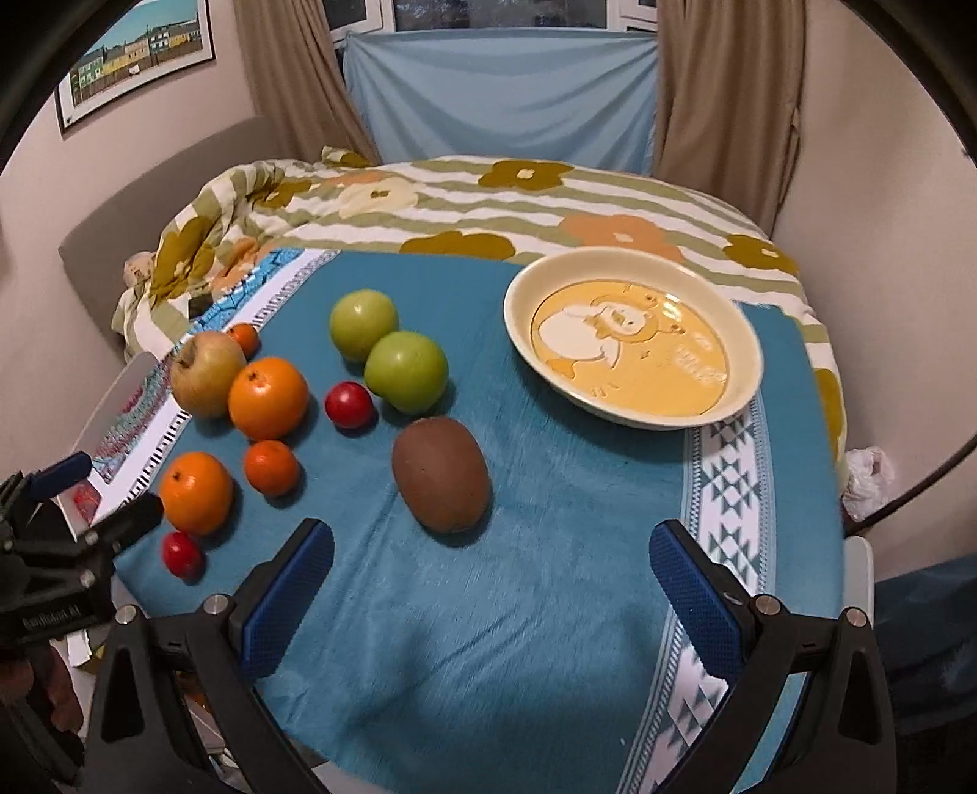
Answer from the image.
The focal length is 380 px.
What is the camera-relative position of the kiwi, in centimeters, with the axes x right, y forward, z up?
(-2.3, 18.3, -3.1)

